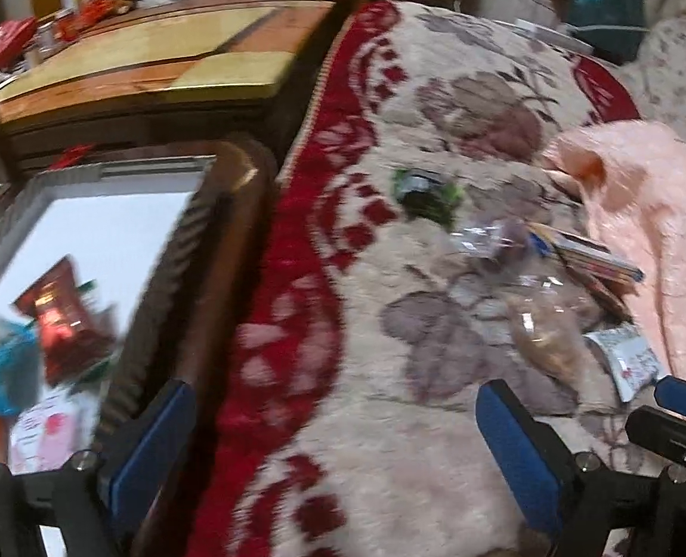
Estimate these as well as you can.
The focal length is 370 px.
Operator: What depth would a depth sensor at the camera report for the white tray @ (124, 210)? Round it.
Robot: Approx. 29 cm.
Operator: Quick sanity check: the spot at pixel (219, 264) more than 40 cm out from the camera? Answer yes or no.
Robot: No.
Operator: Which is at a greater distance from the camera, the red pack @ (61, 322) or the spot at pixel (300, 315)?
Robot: The spot at pixel (300, 315).
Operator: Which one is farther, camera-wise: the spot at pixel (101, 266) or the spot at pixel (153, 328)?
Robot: The spot at pixel (101, 266).
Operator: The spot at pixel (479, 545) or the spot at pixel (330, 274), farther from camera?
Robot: The spot at pixel (330, 274).
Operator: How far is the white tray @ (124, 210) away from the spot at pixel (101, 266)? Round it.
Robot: Approx. 7 cm.
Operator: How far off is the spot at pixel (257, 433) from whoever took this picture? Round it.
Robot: Approx. 20 cm.
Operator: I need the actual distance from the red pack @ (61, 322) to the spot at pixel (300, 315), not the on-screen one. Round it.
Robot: Approx. 15 cm.
